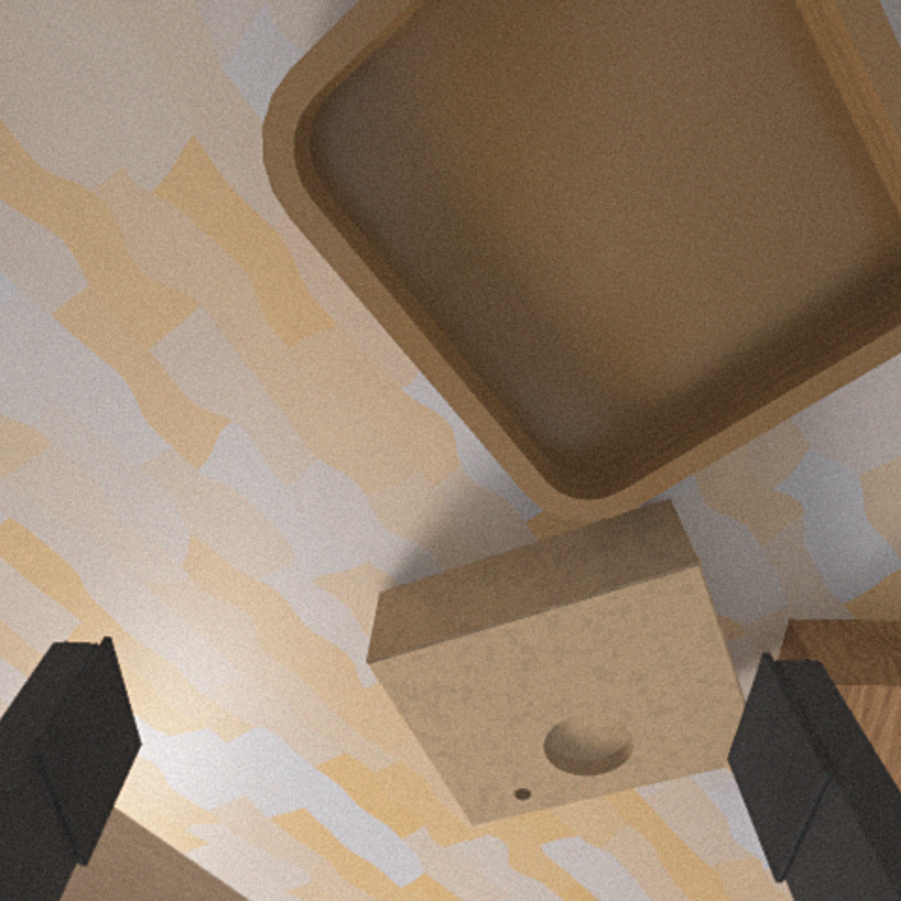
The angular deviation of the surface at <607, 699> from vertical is 90 deg.
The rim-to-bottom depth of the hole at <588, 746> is 0.4 centimeters.
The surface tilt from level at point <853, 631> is 90 deg.
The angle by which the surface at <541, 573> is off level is 90 deg.
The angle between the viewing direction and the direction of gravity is 28 deg.
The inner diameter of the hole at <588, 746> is 2.1 centimeters.
